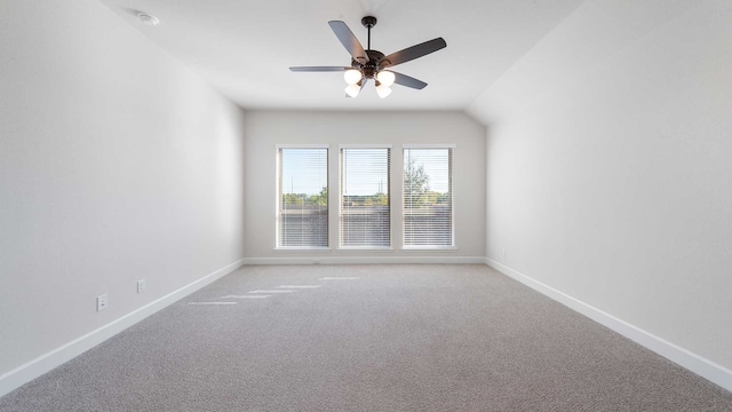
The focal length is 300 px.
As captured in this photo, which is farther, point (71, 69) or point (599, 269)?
point (599, 269)

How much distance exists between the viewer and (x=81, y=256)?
87.2 inches

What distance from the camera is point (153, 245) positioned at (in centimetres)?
296

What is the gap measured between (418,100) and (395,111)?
651mm

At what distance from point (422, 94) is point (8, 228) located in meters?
4.26

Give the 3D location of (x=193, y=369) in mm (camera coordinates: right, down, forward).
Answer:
(-1136, 1075, 1974)

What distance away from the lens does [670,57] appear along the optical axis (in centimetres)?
210

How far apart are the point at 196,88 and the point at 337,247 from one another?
3122 millimetres

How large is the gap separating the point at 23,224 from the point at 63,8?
4.95ft

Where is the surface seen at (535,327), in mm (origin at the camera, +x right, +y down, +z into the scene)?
(1486, 1066, 2617)

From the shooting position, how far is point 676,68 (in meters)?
2.07

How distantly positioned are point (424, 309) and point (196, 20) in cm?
339

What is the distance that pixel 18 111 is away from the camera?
182 cm

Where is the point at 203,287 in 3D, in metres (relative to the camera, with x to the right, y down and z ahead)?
(-2.07, 1.04, 3.80)

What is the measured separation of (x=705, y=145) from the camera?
6.28ft

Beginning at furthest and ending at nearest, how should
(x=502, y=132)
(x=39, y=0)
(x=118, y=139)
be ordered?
1. (x=502, y=132)
2. (x=118, y=139)
3. (x=39, y=0)

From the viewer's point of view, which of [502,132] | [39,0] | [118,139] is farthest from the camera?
[502,132]

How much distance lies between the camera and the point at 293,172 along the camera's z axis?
529 cm

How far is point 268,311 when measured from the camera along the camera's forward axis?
9.88 ft

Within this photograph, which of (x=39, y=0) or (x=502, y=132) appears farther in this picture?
(x=502, y=132)

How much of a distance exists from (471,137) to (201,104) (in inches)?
165

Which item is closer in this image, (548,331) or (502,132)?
(548,331)

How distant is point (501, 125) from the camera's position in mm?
4672
